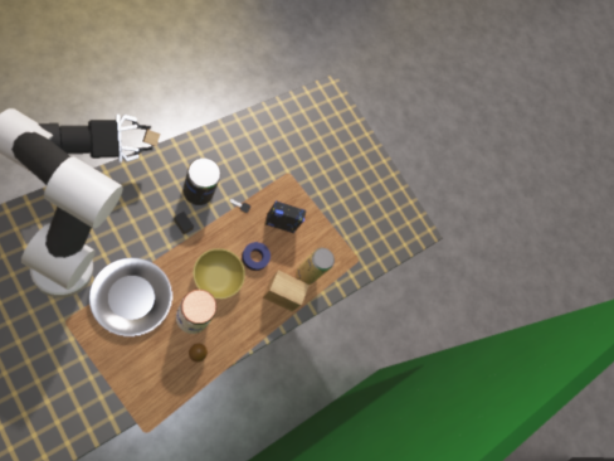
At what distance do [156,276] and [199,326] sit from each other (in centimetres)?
16.7

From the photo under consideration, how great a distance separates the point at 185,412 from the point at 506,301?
1408 millimetres

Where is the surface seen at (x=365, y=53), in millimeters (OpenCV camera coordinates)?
(279, -844, 2763)

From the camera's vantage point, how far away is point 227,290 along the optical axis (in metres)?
1.328

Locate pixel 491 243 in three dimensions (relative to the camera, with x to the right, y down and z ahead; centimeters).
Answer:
(81.9, 5.8, 260.9)

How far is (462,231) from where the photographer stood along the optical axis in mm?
2585

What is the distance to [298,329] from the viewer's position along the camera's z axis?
7.266 feet

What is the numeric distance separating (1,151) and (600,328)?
119.0cm

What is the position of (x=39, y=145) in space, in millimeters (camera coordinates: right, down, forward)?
(-515, -163, 1116)

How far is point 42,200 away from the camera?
1281 millimetres

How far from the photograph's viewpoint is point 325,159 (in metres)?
1.532

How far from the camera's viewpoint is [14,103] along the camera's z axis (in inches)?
85.62

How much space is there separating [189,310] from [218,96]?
146.0 cm

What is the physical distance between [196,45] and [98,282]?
5.075 feet

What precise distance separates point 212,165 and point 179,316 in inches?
13.38

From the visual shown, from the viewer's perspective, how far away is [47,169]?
107.5 cm

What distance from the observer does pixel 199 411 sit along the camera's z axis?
2015 millimetres

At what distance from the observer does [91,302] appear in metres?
1.226
